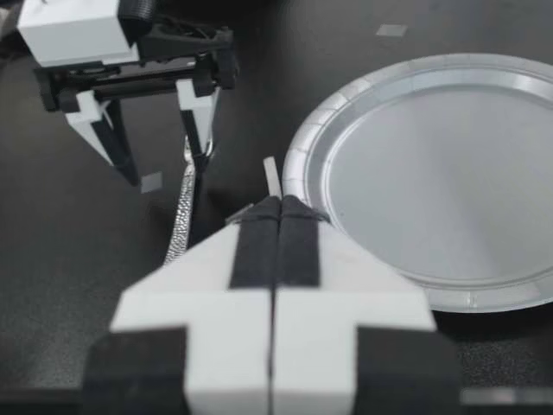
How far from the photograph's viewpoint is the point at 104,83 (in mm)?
376

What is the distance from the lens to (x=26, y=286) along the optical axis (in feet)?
1.435

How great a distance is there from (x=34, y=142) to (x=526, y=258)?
48.2 centimetres

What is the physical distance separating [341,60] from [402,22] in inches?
3.22

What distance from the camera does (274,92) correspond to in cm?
53.9

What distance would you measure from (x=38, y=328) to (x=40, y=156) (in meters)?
0.219

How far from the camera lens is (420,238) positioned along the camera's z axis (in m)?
0.383

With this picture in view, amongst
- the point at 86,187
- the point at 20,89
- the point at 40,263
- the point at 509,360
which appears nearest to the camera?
the point at 509,360

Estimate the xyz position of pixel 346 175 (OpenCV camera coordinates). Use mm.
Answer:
(58, -32, 439)

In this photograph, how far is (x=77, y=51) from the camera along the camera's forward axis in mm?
324

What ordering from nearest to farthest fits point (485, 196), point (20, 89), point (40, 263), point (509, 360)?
point (509, 360) < point (485, 196) < point (40, 263) < point (20, 89)

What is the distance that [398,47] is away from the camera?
0.544 meters

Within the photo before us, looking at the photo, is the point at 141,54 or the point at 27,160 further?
the point at 27,160

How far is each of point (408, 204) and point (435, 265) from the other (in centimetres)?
5.9

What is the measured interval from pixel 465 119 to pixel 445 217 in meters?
0.107

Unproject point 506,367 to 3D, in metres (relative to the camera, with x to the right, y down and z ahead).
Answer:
(0.130, 0.085, 0.308)

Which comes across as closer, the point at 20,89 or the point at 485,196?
the point at 485,196

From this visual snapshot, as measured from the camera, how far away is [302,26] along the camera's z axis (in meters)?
0.612

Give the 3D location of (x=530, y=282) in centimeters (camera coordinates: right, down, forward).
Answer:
(15.6, 4.1, 33.6)

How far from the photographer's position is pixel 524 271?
347mm

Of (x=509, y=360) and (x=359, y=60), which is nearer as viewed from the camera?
(x=509, y=360)

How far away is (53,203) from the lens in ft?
1.646

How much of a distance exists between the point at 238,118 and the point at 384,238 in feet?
0.677
